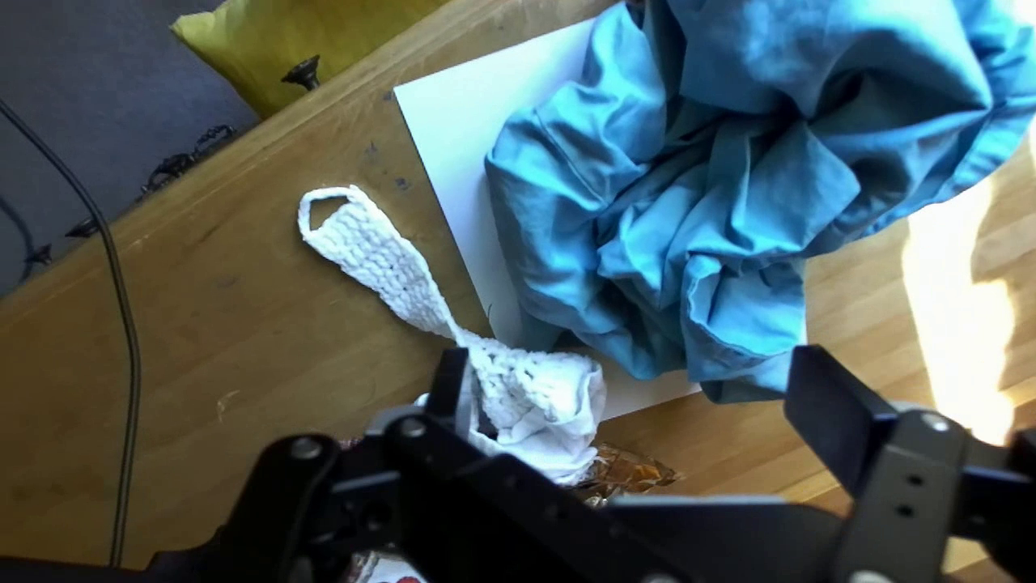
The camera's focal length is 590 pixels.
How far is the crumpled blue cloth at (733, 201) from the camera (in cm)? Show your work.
Physical span ≈ 20.9 cm
Edges: (491, 201), (944, 201)
Apparent span = 944 − 491 = 453 px
Distance = focal length × physical span / apparent span = 590 × 20.9 / 453 = 27.2 cm
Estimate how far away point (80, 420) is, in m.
0.42
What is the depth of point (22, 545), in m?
0.47
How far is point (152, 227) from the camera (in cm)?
35.6
